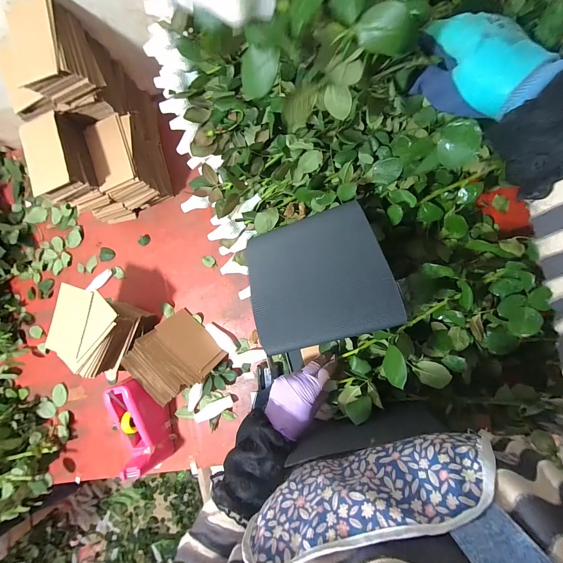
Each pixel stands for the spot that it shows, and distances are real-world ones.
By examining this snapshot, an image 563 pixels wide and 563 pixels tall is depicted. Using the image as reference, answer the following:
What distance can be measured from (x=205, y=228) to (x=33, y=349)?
561 mm

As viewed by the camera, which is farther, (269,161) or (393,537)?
(269,161)

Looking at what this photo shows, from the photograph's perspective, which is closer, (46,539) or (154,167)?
(154,167)

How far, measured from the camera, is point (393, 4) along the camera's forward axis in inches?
8.57

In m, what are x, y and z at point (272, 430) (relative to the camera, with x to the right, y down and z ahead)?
(-0.013, 0.213, 0.382)

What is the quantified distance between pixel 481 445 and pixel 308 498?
0.567 ft

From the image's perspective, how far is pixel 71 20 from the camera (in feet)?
1.562

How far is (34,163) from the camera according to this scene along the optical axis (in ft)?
1.641

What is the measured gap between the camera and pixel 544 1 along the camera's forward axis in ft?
1.399

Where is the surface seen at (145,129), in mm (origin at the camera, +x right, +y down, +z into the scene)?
(-316, -353, 619)

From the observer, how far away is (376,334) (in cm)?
46.8

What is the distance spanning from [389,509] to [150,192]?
0.642 m

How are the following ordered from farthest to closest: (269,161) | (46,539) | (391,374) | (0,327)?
1. (46,539)
2. (0,327)
3. (269,161)
4. (391,374)

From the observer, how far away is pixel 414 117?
18.54 inches

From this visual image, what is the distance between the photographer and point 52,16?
17.47 inches

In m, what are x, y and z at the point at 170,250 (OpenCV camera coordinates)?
(-0.271, -0.076, 0.651)

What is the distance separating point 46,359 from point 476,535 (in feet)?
2.915

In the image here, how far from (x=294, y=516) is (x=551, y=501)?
0.675ft

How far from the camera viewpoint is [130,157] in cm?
53.6

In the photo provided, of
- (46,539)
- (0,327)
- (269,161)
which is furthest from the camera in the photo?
(46,539)

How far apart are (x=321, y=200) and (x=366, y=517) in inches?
17.99

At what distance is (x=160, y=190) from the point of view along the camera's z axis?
608 millimetres
